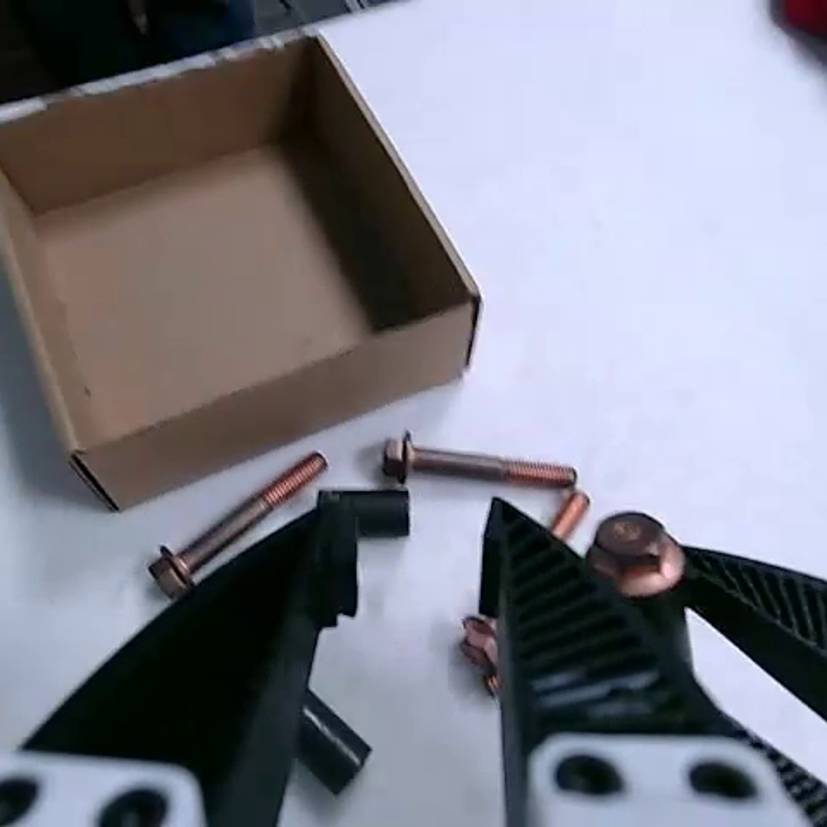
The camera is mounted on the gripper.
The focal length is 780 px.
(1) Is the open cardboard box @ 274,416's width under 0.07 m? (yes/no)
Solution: No
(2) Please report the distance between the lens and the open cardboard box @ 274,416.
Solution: 0.305 m
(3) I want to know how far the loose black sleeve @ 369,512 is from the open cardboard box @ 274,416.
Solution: 0.054 m
